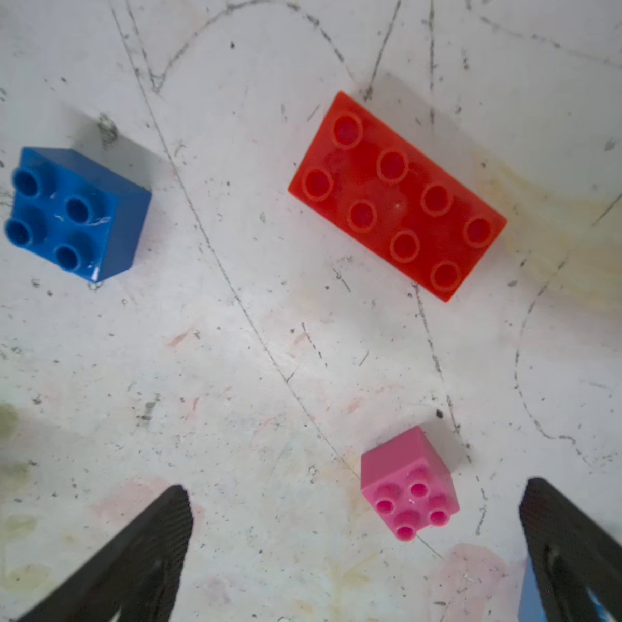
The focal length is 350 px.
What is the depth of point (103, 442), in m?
0.170
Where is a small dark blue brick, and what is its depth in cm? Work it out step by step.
Location: (78, 212)
Edge pixels: (52, 261), (96, 163)
Span in the image = √((96 - 52)² + (261 - 163)²) = 107 px
Physical span ≈ 3.4 cm
Depth = focal length · physical span / span in the image = 350 · 3.4 / 107 = 11.1 cm
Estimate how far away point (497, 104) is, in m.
0.117
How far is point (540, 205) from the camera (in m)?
0.127
